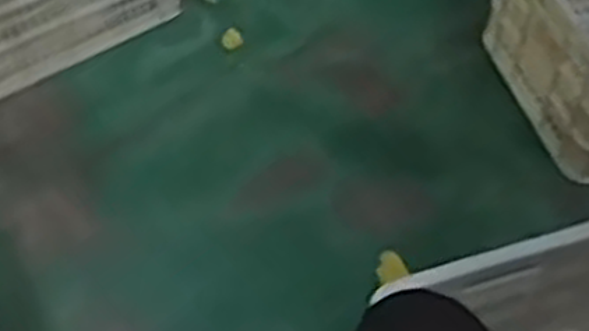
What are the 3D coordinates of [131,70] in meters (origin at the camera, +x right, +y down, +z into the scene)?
(-0.281, -0.164, 1.870)

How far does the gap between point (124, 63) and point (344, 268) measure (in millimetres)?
562

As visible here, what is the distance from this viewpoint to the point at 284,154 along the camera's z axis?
5.253 feet

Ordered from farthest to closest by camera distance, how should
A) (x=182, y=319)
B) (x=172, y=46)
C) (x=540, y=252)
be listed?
(x=172, y=46) > (x=182, y=319) > (x=540, y=252)

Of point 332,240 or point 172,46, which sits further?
point 172,46

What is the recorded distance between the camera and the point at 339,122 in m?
1.631

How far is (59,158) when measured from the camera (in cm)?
186.3

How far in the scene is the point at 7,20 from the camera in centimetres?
168.1

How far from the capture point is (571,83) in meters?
1.546

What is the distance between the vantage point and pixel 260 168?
158.0 cm

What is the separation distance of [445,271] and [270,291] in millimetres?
264

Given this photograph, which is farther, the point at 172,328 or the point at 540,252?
the point at 172,328

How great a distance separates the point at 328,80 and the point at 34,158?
0.543 metres

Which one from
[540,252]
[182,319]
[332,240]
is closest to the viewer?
[540,252]

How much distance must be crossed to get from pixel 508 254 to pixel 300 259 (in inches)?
13.56

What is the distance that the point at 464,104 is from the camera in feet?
5.648

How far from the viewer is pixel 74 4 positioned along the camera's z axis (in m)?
1.719

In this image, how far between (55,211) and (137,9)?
442 mm

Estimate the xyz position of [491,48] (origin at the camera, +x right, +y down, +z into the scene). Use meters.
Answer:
(0.338, -0.201, 1.822)

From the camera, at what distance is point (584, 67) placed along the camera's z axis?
4.866ft

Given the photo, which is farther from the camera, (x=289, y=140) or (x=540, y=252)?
(x=289, y=140)

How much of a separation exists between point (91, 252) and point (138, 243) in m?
0.066

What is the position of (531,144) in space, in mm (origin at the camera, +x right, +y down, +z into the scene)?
(388, -34, 1749)
